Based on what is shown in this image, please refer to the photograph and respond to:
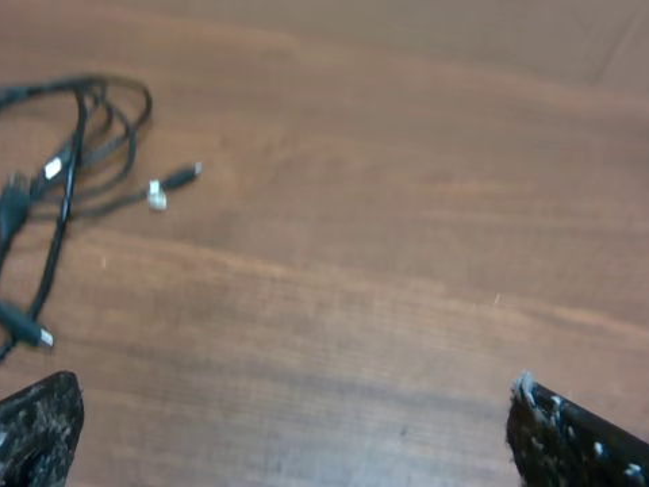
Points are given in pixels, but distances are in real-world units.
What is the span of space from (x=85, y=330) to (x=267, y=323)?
9.0cm

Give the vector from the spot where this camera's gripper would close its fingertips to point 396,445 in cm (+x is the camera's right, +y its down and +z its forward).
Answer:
(3.8, 5.7, 10.3)

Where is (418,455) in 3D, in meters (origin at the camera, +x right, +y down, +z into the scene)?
(0.042, 0.094, 0.197)

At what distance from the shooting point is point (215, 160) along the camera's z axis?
1.068 feet

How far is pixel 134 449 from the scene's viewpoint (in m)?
0.18

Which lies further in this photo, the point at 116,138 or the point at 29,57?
the point at 29,57

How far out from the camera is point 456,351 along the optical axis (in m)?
0.24

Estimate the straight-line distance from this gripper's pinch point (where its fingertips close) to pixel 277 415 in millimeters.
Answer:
113

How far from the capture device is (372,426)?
7.95 inches

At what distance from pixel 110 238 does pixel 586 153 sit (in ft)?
1.34

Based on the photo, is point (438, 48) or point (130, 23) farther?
point (438, 48)

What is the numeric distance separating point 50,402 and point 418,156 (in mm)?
334

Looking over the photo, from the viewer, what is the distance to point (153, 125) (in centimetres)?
34.7

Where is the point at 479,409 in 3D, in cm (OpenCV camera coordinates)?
(7.5, 8.1, 21.7)

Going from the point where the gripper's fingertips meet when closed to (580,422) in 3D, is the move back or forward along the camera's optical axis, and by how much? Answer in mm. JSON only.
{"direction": "back", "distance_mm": 19}

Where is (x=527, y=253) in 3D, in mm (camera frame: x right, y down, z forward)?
(137, 7, 304)

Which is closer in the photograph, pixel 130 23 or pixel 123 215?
pixel 123 215

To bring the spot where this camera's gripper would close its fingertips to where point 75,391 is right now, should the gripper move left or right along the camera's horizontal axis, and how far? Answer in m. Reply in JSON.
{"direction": "left", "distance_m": 0.047}

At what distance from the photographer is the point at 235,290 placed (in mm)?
245

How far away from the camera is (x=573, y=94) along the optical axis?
1.681 ft

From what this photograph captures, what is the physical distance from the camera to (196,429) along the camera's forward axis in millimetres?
188

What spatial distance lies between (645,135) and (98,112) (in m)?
0.52

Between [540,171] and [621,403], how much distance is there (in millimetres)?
211

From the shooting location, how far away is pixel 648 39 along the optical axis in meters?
0.52

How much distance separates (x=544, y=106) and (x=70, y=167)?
1.495 feet

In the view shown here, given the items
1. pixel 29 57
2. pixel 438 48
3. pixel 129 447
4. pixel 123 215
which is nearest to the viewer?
pixel 129 447

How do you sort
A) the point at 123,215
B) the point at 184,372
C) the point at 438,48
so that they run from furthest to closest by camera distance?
the point at 438,48 > the point at 123,215 > the point at 184,372
